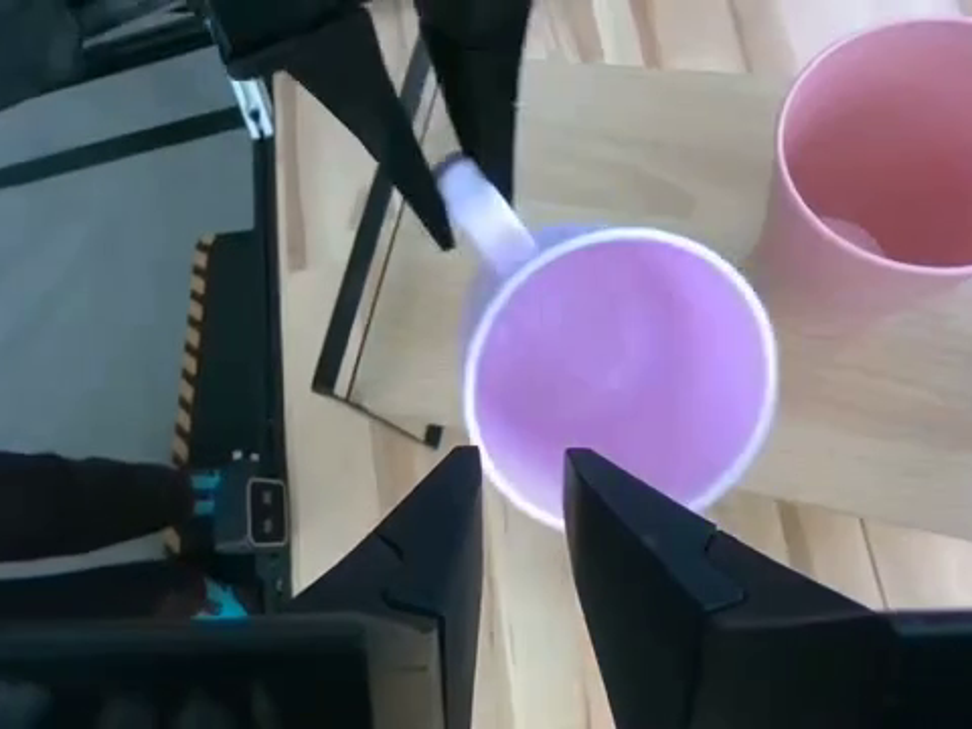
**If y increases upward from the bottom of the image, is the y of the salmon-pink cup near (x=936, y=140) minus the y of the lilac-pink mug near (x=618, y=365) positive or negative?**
Positive.

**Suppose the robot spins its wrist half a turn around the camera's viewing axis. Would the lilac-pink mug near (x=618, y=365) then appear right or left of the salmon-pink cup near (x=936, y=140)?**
Right.

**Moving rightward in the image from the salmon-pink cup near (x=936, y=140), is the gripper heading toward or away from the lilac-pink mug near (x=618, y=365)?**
Away from.

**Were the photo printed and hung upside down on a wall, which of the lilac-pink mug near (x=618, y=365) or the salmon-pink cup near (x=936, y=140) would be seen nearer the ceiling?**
The lilac-pink mug.

